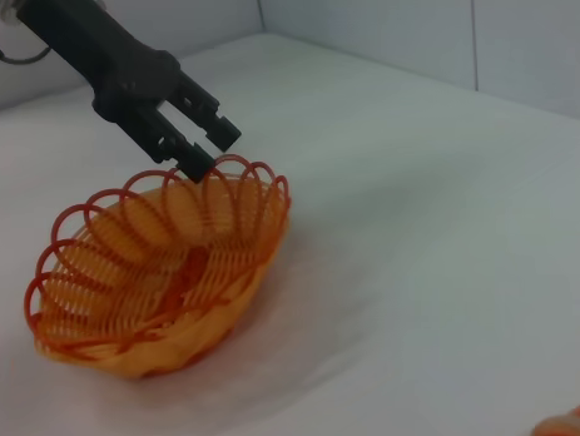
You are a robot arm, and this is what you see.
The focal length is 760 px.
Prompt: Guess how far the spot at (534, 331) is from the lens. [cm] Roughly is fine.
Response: Approx. 37 centimetres.

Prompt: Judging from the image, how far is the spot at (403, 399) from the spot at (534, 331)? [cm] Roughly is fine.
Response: Approx. 8 centimetres.

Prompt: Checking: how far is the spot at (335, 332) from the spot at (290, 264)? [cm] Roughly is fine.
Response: Approx. 8 centimetres.

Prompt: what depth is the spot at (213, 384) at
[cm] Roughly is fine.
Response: Approx. 38 centimetres.

